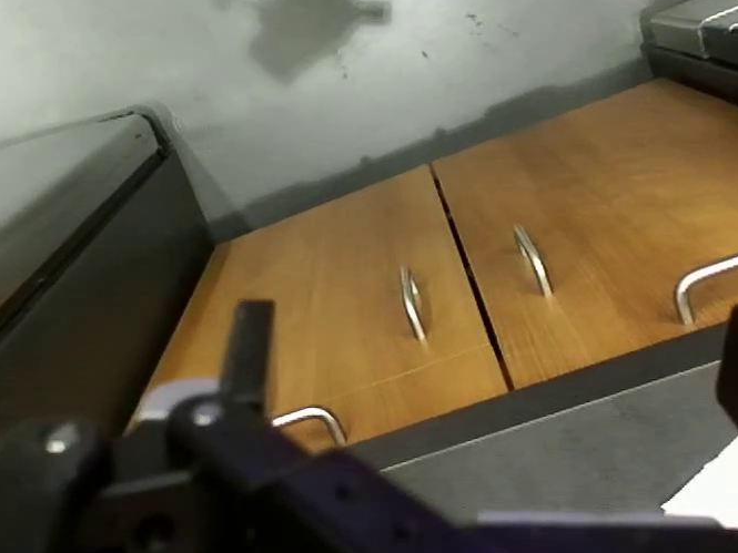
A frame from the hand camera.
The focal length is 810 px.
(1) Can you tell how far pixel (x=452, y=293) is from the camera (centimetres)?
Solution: Approximately 77.5 centimetres.
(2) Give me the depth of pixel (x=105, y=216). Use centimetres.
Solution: 94.1 centimetres or so.
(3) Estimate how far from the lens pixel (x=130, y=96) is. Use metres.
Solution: 1.239 metres, roughly.
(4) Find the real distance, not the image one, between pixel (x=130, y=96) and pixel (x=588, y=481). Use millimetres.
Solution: Somewhere around 986 millimetres.
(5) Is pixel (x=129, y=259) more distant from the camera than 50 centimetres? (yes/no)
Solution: Yes
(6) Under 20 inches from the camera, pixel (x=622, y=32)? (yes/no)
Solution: No
